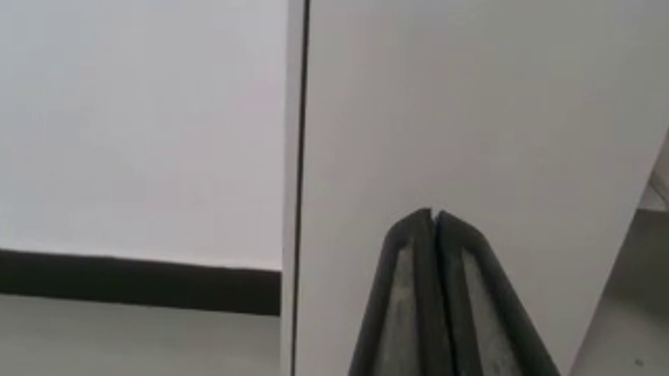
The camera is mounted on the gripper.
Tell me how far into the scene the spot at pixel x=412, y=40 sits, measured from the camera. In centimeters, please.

40.9 centimeters

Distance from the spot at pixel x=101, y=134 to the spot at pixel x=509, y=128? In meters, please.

0.494 meters

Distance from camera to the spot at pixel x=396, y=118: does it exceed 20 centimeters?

yes

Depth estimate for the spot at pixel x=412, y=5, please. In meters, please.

0.399 meters

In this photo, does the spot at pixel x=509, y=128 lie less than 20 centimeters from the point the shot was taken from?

no

